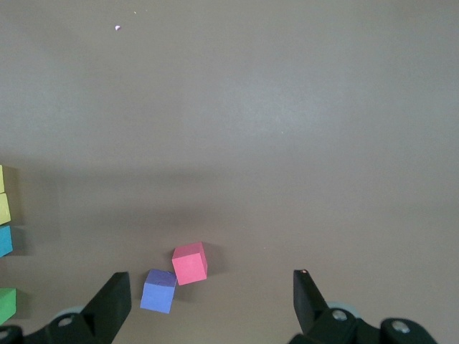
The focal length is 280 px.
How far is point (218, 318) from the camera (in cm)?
64.2
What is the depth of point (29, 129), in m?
0.575
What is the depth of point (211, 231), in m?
0.612
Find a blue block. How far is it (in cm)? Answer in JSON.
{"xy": [160, 283], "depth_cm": 57.7}
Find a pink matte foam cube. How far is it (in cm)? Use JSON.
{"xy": [188, 258], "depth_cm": 56.0}
